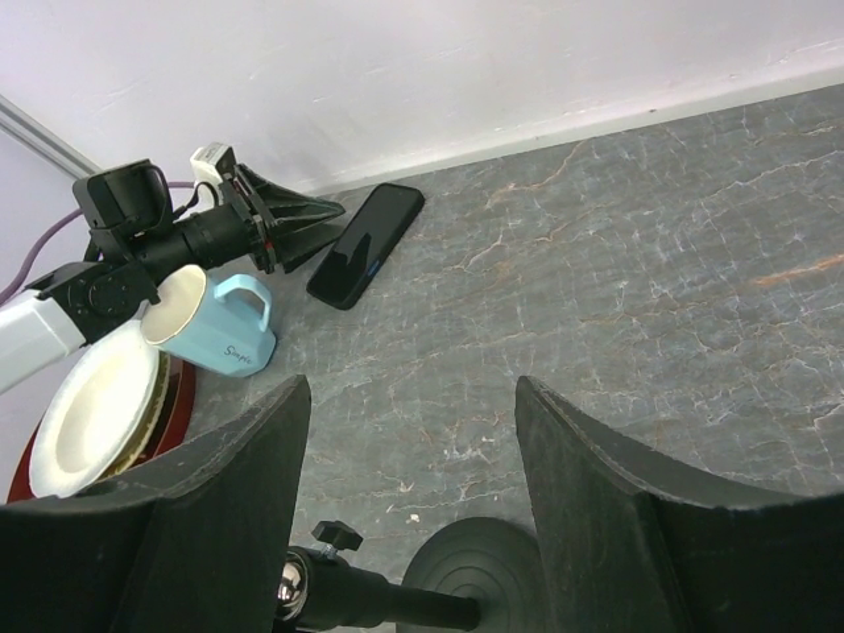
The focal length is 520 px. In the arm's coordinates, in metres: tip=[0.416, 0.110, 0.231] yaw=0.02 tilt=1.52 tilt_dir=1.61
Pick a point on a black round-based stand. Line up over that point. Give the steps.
Black round-based stand: at (484, 561)
Spot straight below the gripper: (596, 547)
Offset right in the image ≈ -0.065 m
Offset up in the image ≈ -0.003 m
Image right, in the arm's axes = (cos(yaw), sin(yaw)) = (cos(0.02), sin(0.02)) = (1.000, 0.020)
Image up, in the arm's axes = (-sin(yaw), cos(yaw)) = (-0.020, 1.000)
Move = offset right × image right + offset up × image up = -0.065 × (1.000, 0.020) + (-0.003) × (-0.020, 1.000) = (-0.065, -0.004) m
Goal = tip + move = (0.416, 0.110) + (-0.065, -0.004) = (0.351, 0.106) m
Length of the move = √((-0.065)² + (-0.004)²) = 0.065 m
Lined up to begin with (within 0.02 m)? 0.065 ≥ 0.02, so no
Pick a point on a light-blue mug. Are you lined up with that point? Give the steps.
Light-blue mug: at (201, 323)
Spot straight below the gripper: (596, 547)
Offset right in the image ≈ -0.287 m
Offset up in the image ≈ 0.206 m
Image right, in the arm's axes = (cos(yaw), sin(yaw)) = (cos(0.02), sin(0.02)) = (1.000, 0.020)
Image up, in the arm's axes = (-sin(yaw), cos(yaw)) = (-0.020, 1.000)
Move = offset right × image right + offset up × image up = -0.287 × (1.000, 0.020) + 0.206 × (-0.020, 1.000) = (-0.291, 0.200) m
Goal = tip + move = (0.416, 0.110) + (-0.291, 0.200) = (0.125, 0.310) m
Length of the move = √((-0.291)² + 0.200²) = 0.353 m
Lined up (within 0.02 m)? 0.353 ≥ 0.02, so no
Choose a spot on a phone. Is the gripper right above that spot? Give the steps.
Phone: at (391, 207)
Spot straight below the gripper: (596, 547)
Offset right in the image ≈ -0.136 m
Offset up in the image ≈ 0.352 m
Image right, in the arm's axes = (cos(yaw), sin(yaw)) = (cos(0.02), sin(0.02)) = (1.000, 0.020)
Image up, in the arm's axes = (-sin(yaw), cos(yaw)) = (-0.020, 1.000)
Move = offset right × image right + offset up × image up = -0.136 × (1.000, 0.020) + 0.352 × (-0.020, 1.000) = (-0.143, 0.349) m
Goal = tip + move = (0.416, 0.110) + (-0.143, 0.349) = (0.273, 0.459) m
Length of the move = √((-0.143)² + 0.349²) = 0.377 m
Lined up (within 0.02 m)? 0.377 ≥ 0.02, so no
